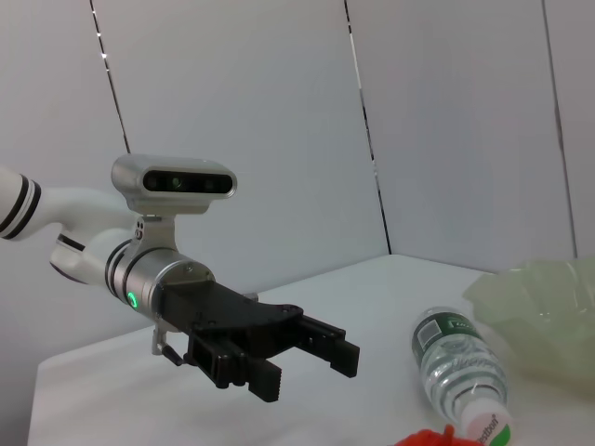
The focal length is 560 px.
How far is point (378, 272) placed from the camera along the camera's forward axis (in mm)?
916

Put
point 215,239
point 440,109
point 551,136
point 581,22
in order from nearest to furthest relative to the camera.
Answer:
point 581,22
point 551,136
point 440,109
point 215,239

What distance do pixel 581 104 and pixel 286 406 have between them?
438 mm

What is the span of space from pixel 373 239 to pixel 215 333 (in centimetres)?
71.0

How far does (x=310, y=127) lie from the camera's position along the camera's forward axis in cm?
95.6

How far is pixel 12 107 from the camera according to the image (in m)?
0.785

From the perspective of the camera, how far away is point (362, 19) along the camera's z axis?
929 millimetres

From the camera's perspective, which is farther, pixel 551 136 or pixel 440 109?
pixel 440 109

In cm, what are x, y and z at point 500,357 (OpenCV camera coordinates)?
(18.0, 12.2, 52.0)

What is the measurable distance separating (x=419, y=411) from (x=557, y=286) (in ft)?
0.669

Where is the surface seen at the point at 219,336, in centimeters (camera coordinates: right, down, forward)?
(-5.0, 6.7, 33.7)

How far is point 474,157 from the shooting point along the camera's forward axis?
2.546 ft

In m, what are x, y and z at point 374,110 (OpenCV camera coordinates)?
(0.121, -0.196, 0.966)

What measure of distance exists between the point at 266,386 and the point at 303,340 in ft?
0.218

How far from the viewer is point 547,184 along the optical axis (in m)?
0.676

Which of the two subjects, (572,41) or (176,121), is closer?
(572,41)

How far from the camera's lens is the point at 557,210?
67.1cm

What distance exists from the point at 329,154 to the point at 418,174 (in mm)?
163

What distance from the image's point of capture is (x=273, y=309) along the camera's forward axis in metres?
0.374

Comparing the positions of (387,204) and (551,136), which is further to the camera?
(387,204)

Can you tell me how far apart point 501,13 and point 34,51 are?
0.618 metres

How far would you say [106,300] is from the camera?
853mm

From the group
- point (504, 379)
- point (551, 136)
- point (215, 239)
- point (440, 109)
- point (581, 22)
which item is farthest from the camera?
point (215, 239)
